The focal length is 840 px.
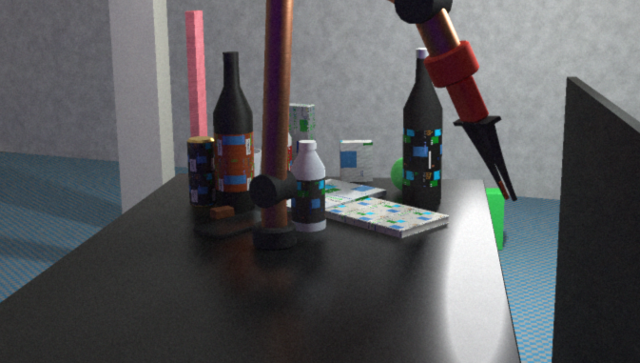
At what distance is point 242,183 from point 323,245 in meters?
0.270

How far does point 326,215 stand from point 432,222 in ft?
0.656

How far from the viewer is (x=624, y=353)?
1185 millimetres

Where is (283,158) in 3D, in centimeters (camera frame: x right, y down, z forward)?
(-5.8, -3.7, 134.8)

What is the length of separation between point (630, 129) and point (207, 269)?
0.650 m

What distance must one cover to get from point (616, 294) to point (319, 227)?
0.505 m

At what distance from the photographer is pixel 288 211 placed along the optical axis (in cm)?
159.8

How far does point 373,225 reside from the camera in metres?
1.470

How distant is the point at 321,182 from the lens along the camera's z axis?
1460 mm

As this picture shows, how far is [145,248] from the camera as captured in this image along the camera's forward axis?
1387mm

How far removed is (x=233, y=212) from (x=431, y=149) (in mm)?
395

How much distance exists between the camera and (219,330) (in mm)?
1056

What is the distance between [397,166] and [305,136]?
0.220 meters

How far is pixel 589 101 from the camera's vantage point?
59.04 inches

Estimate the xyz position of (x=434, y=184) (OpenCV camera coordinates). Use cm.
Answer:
(22.0, 0.5, 161.5)

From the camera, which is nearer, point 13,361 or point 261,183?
point 13,361

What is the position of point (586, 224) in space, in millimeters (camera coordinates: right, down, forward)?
(478, 77, 1506)

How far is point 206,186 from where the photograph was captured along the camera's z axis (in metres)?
1.621

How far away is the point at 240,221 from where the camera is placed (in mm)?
1506
